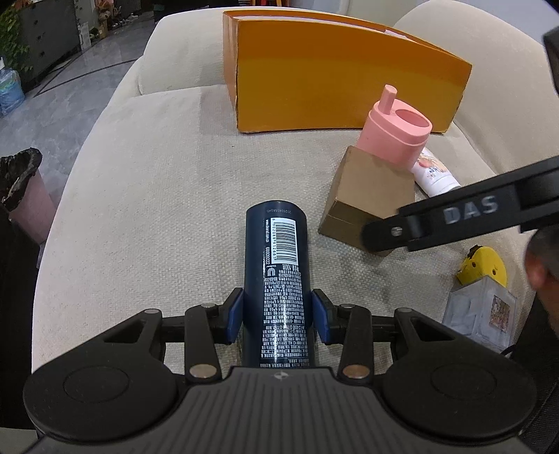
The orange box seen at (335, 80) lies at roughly 21.3 cm from the camera.
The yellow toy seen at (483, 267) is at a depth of 16.5 cm.
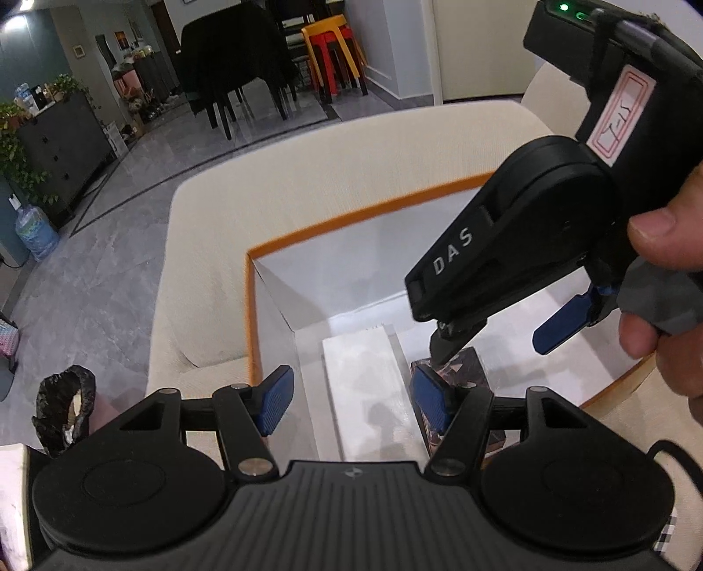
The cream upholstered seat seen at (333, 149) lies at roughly 39.6 cm from the camera.
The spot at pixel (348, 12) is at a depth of 151.5 cm.
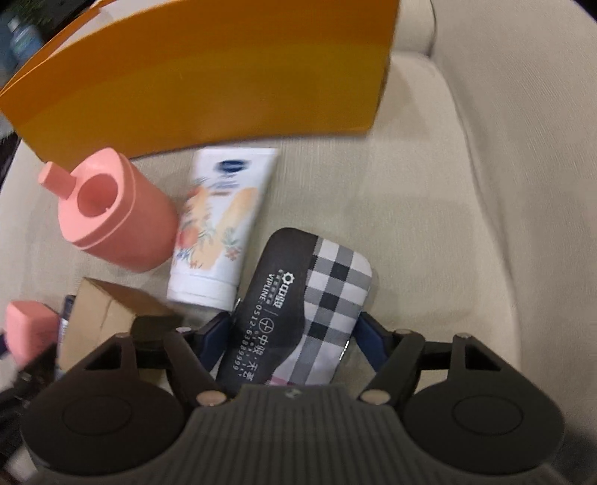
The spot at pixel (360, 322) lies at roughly 12.9 cm from the camera.
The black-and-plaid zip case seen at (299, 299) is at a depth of 13.3 cm.
